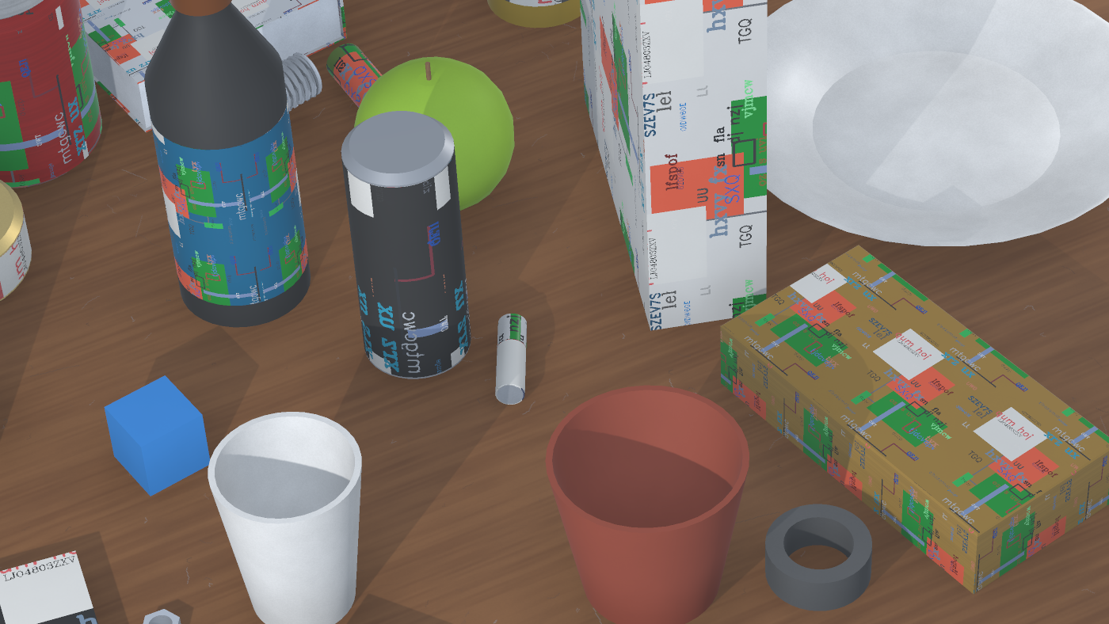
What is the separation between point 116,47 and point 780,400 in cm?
43.5

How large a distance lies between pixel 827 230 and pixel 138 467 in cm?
37.5

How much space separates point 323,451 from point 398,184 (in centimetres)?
13.1

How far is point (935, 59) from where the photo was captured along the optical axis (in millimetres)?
1719

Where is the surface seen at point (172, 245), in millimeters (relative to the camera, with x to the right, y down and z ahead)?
(-191, -33, 1592)

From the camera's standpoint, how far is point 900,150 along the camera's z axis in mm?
1667

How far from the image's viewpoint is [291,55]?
1746 mm

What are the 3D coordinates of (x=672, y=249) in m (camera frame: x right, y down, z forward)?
(0.057, -0.030, 1.547)

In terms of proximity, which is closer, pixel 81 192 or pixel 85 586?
pixel 85 586

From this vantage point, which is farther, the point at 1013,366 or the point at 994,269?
the point at 994,269

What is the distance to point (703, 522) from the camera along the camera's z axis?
1.382 metres

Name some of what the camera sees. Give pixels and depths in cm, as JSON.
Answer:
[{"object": "box", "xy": [917, 416], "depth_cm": 147.6}, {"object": "plate", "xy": [938, 116], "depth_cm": 168.5}]

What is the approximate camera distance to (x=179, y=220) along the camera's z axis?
61.45 inches

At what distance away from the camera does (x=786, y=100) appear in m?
1.691

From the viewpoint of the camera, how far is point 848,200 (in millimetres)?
1633

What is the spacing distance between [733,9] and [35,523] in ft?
1.339

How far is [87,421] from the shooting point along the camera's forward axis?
155.4cm

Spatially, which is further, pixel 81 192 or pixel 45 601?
pixel 81 192
